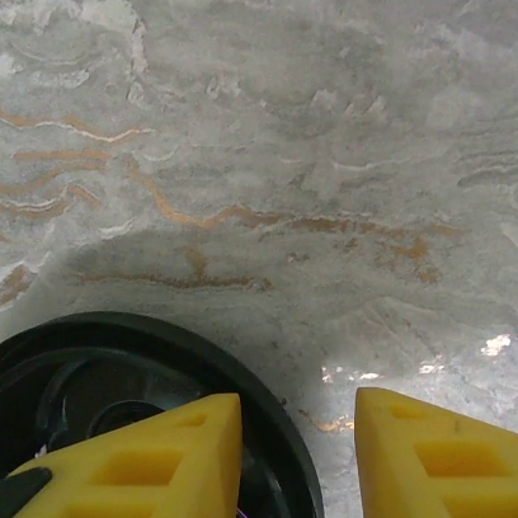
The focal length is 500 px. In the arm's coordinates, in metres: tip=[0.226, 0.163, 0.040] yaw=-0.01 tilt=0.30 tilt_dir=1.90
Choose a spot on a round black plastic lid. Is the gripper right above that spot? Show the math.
Round black plastic lid: at (81, 376)
Going straight down, the gripper lands at: (310, 354)
Gap right in the picture ≈ -0.054 m
Gap up in the picture ≈ -0.004 m
Picture right, in the arm's axes = (cos(yaw), sin(yaw)) = (cos(-0.01), sin(-0.01)) = (1.000, -0.010)
Picture up, in the arm's axes = (-sin(yaw), cos(yaw)) = (0.010, 1.000)
Move = gap right * picture right + gap up * picture up = -0.054 * (1.000, -0.010) + (-0.004) * (0.010, 1.000) = (-0.054, -0.003) m
Target = tip + move = (0.226, 0.163) + (-0.054, -0.003) = (0.172, 0.160) m
Distance to move = sqrt((-0.054)^2 + (-0.003)^2) = 0.054 m
Lined up (within 0.02 m)? 0.054 >= 0.02, so no
